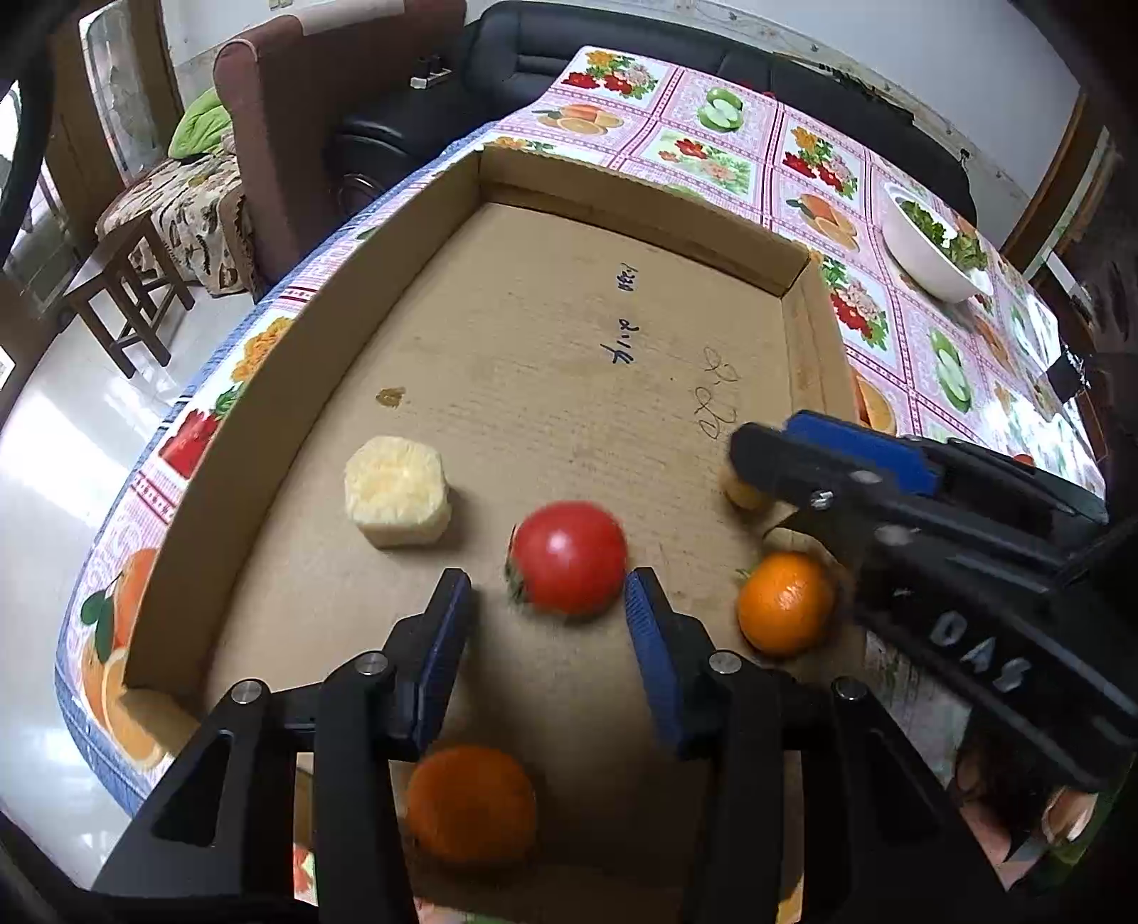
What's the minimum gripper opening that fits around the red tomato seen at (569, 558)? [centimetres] My estimate is 3.4 centimetres.
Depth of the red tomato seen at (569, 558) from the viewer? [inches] About 4.4 inches from the camera.
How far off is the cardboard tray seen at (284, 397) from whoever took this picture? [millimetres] Depth: 133 millimetres.
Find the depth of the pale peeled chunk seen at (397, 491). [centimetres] 11.6 centimetres.
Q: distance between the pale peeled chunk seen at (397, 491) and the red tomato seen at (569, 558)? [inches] roughly 2.0 inches
